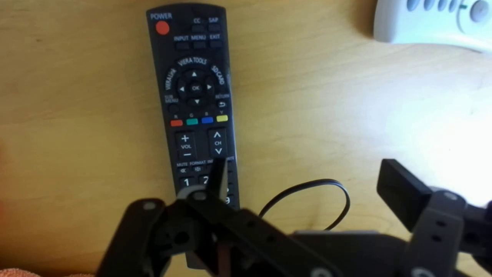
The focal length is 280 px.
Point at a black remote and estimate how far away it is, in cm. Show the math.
Location: (198, 110)
Edges: (161, 109), (232, 104)
Span in pixels = √((232 − 161)² + (109 − 104)²) = 71 px
True span ≈ 4.8 cm
Depth = focal length × true span ÷ span in pixels = 280 × 4.8 ÷ 71 = 18.9 cm
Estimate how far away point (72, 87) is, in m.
0.20
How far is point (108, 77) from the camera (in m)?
0.20
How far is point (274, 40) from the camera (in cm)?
21.6
